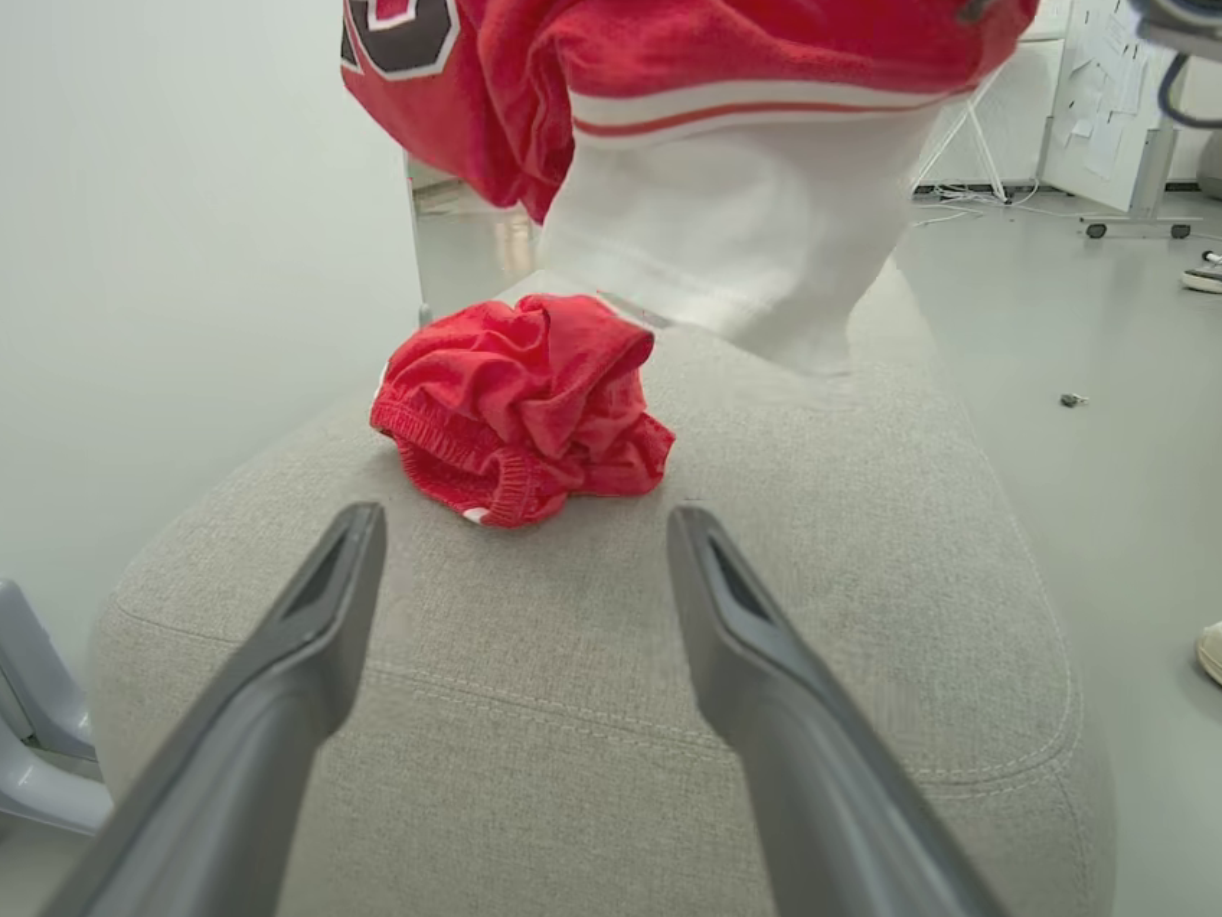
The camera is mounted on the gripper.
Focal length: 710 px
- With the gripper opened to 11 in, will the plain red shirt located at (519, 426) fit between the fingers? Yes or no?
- yes
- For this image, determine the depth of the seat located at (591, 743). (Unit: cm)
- 30.2 cm
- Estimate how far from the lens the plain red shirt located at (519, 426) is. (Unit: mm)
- 367 mm
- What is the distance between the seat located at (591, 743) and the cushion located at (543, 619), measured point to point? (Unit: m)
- 0.061 m
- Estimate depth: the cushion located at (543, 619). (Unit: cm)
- 33.6 cm
